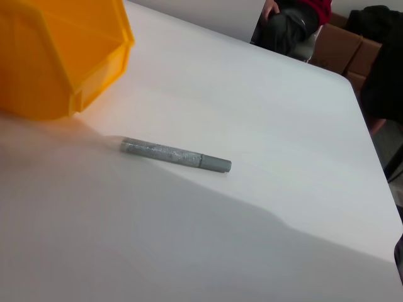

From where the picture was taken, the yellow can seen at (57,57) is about 0.310 m away.
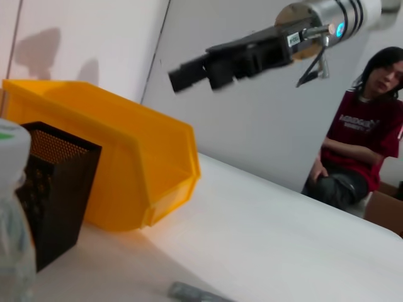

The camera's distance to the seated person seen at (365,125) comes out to 1.952 m.
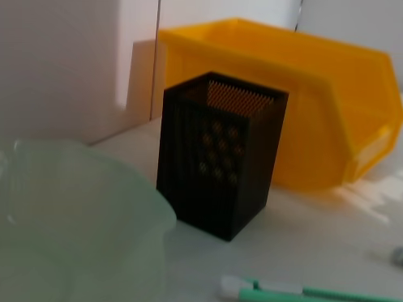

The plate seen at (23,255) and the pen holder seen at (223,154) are 0.153 m apart.
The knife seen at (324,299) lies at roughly 0.321 m from the camera.
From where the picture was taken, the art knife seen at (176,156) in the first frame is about 0.378 m away.
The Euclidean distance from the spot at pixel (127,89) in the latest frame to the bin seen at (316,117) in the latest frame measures 0.203 m.
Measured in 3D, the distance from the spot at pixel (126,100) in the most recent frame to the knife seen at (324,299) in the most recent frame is 0.294 m.
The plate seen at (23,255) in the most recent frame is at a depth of 0.331 m.
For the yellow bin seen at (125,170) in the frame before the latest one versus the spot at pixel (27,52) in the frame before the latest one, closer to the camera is the yellow bin seen at (125,170) in the frame before the latest one.
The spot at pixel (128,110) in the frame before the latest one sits 0.523 m from the camera.
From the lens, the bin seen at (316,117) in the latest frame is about 0.413 m away.
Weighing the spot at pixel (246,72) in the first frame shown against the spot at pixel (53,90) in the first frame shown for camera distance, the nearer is the spot at pixel (53,90) in the first frame shown.
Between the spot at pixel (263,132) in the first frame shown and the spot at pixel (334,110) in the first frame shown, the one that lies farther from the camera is the spot at pixel (334,110) in the first frame shown.
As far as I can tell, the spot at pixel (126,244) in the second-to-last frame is 0.413 m from the camera.
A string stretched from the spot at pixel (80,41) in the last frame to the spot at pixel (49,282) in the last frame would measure 0.219 m.
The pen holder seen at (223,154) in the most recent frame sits 0.351 m from the camera.
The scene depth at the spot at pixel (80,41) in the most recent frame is 0.434 m.
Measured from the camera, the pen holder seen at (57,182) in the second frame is 0.304 m away.
